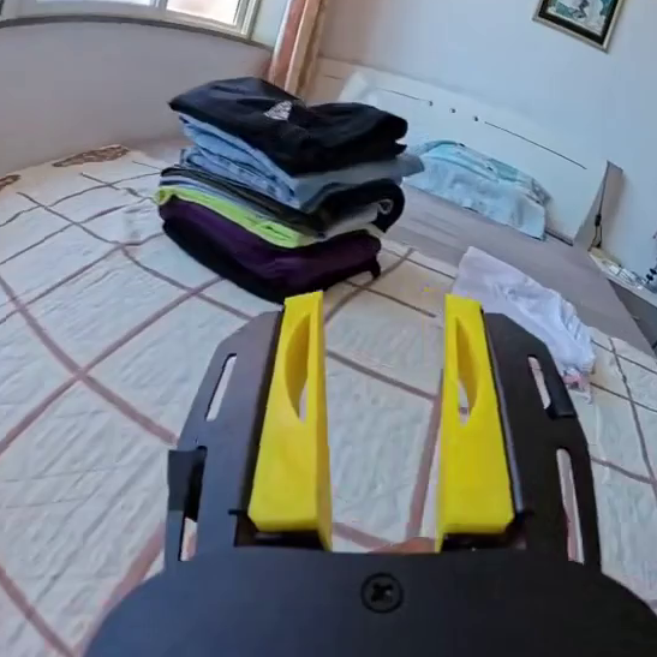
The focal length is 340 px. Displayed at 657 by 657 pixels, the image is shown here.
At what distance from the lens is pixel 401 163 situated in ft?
1.317

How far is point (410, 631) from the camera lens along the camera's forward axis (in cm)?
3.6

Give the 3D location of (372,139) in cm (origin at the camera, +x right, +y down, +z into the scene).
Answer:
(4.4, -21.4, 34.6)

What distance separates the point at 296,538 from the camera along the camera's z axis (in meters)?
0.061

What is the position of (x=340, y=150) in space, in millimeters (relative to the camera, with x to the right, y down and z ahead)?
(7, -188, 331)

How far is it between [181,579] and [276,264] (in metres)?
0.365

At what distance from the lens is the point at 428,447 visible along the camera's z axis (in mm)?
277

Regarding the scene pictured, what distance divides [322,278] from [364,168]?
0.485 ft

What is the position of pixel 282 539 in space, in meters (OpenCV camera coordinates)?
(-0.011, 0.043, 0.062)

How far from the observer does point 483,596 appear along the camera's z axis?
3.8 cm

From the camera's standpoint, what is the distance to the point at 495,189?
4.263ft

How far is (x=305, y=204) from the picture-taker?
1.170 feet

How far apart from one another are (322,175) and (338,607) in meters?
0.361

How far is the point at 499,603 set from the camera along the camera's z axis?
0.119ft

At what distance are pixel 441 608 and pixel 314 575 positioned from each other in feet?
0.068

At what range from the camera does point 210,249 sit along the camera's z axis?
1.382 feet

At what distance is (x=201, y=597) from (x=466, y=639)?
0.043 meters

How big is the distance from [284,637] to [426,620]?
22 millimetres
